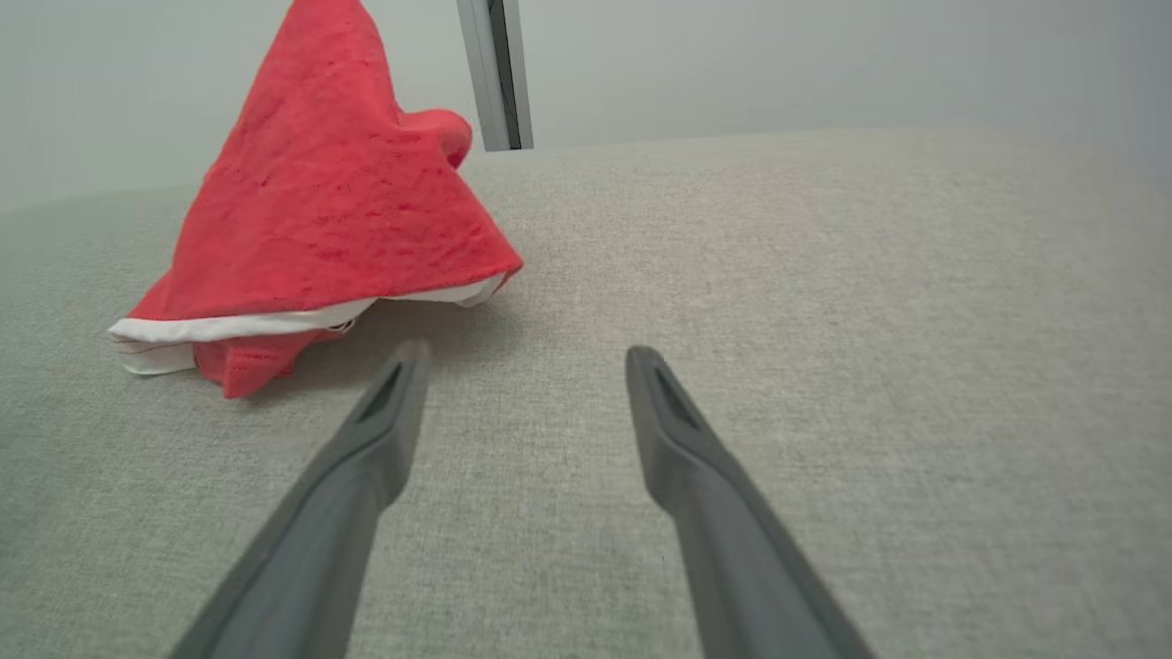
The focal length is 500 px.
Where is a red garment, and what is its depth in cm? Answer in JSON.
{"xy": [338, 218], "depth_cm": 15.8}
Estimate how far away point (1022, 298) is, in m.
0.192
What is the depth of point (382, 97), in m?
0.156
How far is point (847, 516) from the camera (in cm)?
13.7
